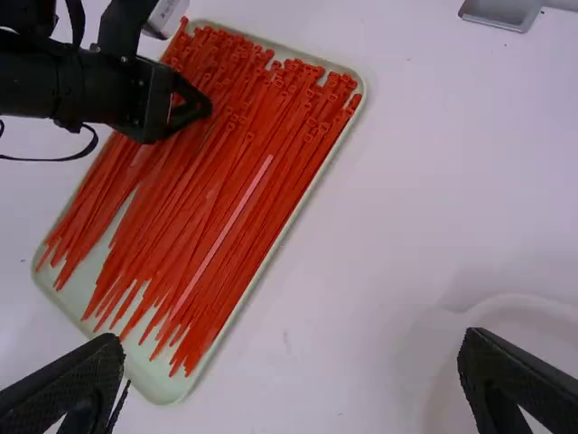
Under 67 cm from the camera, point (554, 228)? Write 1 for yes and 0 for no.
1
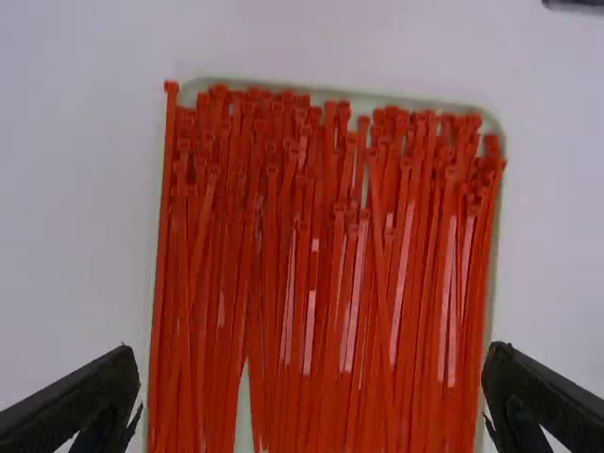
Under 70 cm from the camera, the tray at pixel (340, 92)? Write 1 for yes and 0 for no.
1
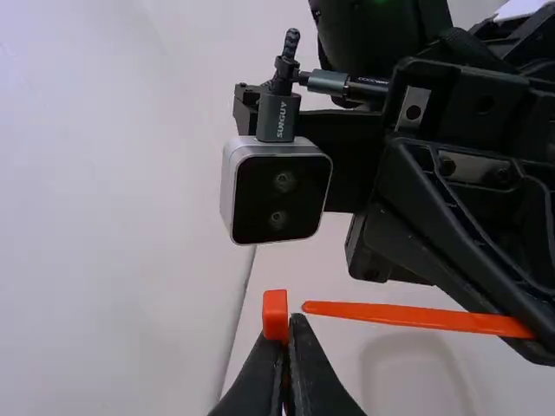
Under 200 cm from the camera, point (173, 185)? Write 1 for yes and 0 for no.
1
